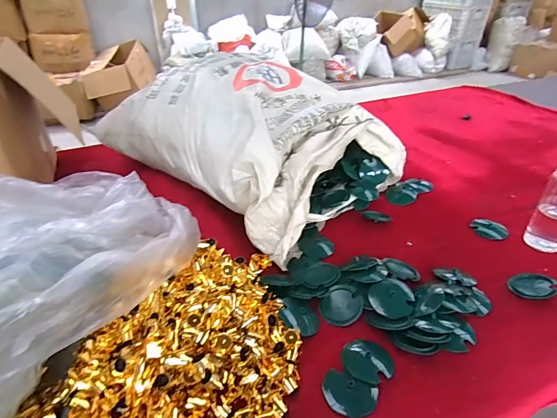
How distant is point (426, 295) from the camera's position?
0.647 m

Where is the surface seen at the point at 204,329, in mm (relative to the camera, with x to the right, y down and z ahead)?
(-111, 180, 517)

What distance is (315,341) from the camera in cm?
56.0

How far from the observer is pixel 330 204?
2.763 ft

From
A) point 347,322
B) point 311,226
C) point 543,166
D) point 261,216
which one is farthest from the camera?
point 543,166

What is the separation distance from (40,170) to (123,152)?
0.812 feet

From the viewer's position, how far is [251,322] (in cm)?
53.8

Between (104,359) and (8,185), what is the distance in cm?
30.7

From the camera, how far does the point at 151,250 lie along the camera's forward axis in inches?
21.75

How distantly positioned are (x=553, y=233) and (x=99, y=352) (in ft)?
3.005

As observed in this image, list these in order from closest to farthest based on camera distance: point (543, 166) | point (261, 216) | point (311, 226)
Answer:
point (261, 216) < point (311, 226) < point (543, 166)

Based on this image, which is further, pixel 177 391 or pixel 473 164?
pixel 473 164

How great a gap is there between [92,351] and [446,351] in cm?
53.9

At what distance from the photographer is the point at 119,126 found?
3.490ft

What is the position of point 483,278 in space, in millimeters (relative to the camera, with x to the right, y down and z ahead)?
(399, 136, 670)

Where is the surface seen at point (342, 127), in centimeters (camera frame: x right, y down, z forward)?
(15.0, -19.0, 81.0)

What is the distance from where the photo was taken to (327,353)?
537 millimetres

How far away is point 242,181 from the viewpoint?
2.142 feet

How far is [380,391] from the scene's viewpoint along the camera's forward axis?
499 mm

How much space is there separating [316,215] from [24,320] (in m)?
0.553

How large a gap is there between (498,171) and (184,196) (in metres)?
0.906

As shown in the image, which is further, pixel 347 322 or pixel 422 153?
pixel 422 153

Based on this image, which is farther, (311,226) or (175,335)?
(311,226)
